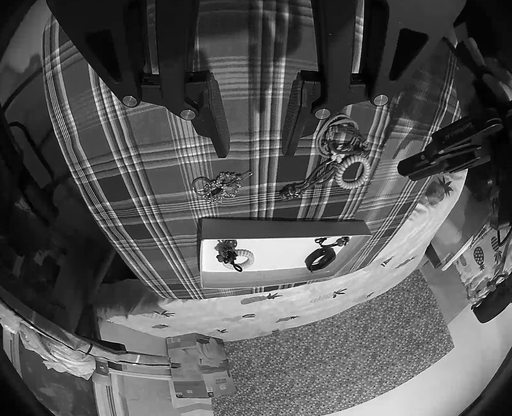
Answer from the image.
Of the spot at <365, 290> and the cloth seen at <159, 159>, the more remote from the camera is the spot at <365, 290>.
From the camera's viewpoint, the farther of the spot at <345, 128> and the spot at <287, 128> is the spot at <345, 128>.
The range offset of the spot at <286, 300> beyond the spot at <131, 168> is 61.2 cm.
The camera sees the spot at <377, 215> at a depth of 31.8 cm.
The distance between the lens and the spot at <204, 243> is 27.5 cm.
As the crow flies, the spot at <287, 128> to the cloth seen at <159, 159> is 13.8 cm.
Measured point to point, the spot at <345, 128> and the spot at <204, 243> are 23.7 cm apart.
